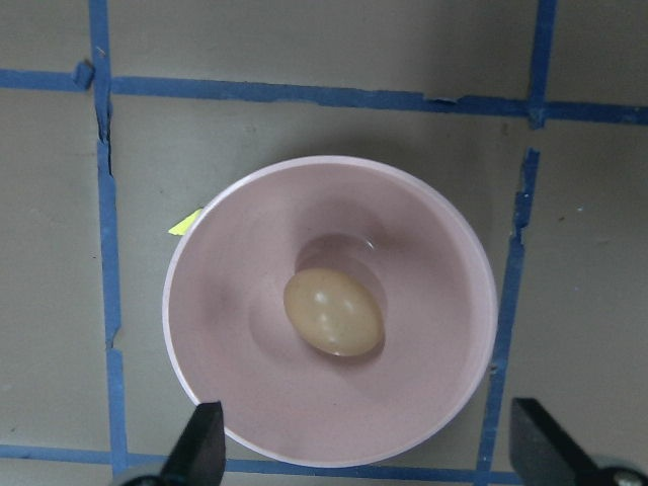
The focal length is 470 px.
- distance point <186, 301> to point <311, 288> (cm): 6.3
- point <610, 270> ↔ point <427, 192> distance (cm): 15.6
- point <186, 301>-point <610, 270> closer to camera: point <186, 301>
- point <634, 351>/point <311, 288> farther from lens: point <634, 351>
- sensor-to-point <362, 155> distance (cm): 26.4
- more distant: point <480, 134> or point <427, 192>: point <480, 134>
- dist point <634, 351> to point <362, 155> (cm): 20.9
